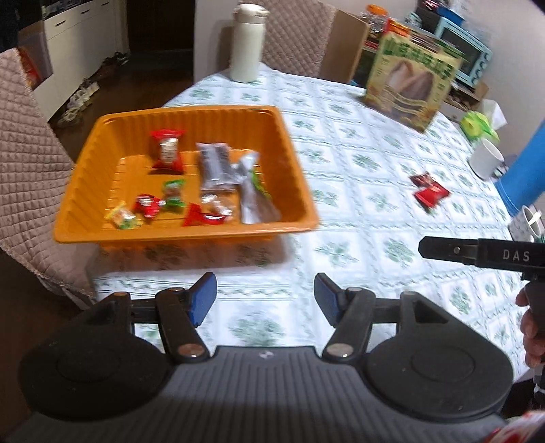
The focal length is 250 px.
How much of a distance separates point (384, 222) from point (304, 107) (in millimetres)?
293

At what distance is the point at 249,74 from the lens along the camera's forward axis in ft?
1.683

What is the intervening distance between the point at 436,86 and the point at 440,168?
0.639ft

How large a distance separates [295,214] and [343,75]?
3.414 ft

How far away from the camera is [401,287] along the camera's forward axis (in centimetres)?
28.4

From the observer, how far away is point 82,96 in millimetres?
1555

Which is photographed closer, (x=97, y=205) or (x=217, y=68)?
(x=97, y=205)

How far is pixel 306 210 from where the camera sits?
252 mm

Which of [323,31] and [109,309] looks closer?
[109,309]

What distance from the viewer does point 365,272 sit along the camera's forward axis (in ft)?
0.954

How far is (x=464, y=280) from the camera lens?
0.990ft

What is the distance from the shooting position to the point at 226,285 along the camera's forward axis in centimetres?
25.9

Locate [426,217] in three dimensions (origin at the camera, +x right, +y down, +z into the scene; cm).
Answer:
(27.0, 0.2, 36.5)

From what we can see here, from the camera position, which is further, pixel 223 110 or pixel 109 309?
pixel 223 110

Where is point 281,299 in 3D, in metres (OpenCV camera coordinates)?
(0.016, 0.088, 0.259)

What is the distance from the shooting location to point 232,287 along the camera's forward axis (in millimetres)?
259

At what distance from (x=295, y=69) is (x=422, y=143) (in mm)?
811

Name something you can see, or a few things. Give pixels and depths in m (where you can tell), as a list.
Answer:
- silver pouch [253, 194]: 0.307 m
- green-patterned cloth [368, 210]: 0.350 m
- yellow-green snack box [411, 78]: 0.441 m
- dark pack [215, 167]: 0.321 m
- white mug [487, 158]
- red pack [167, 149]: 0.314 m
